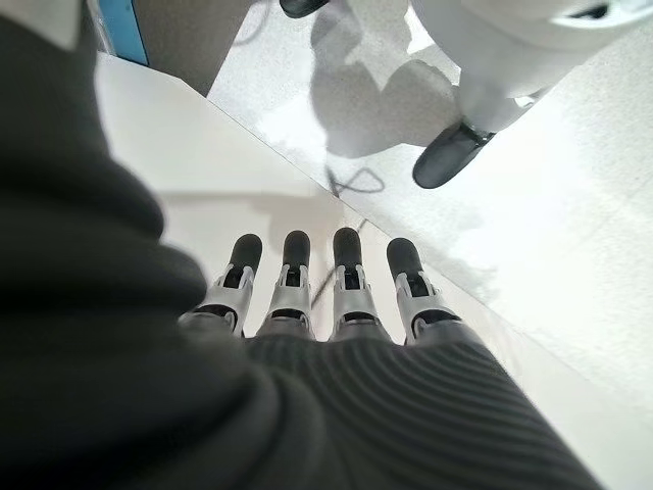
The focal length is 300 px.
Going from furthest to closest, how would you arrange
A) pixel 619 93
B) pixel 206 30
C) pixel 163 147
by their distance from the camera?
pixel 206 30 > pixel 619 93 > pixel 163 147

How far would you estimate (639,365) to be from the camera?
1.544 feet

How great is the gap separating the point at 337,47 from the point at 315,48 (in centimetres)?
3.6

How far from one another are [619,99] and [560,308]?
322 mm

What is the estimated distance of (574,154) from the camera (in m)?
0.46

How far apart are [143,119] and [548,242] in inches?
23.59

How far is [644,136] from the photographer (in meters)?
0.42

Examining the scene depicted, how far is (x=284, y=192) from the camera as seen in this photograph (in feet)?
1.26

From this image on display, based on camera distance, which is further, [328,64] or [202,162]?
[328,64]

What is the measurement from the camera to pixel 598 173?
1.479ft

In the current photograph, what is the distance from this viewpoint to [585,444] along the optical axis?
0.29 metres

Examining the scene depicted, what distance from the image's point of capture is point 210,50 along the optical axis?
1.839 feet

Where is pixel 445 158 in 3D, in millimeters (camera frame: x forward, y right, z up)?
(482, 228, 140)

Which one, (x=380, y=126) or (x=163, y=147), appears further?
(x=380, y=126)

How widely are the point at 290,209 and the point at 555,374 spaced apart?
1.369 feet

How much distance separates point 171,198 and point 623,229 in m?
0.63

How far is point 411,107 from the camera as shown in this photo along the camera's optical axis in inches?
19.55

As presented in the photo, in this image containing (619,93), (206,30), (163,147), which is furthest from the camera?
(206,30)

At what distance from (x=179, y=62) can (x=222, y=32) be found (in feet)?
0.34

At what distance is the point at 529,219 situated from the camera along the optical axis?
49.0 centimetres

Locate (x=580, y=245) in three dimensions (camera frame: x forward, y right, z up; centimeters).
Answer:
(47.6, 43.9, 0.3)

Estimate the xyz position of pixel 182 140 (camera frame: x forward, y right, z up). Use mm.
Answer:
(333, -130, 117)

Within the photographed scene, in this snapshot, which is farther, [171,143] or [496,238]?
[496,238]
